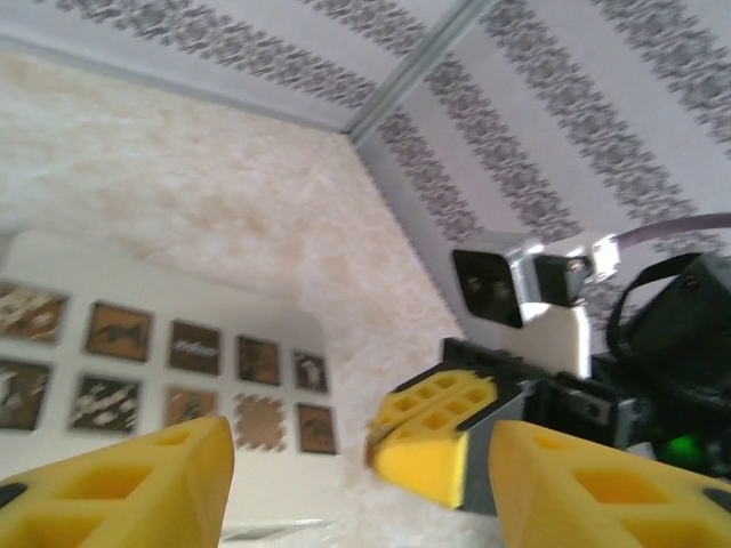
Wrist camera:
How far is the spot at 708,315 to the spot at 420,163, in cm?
Around 70.3 cm, point to point.

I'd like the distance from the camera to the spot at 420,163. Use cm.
Approximately 87.1 cm.

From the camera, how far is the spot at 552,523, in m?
Maybe 0.067 m.

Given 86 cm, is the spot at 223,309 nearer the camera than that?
Yep

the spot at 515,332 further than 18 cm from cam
Yep

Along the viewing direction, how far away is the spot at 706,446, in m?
Maybe 0.244 m.

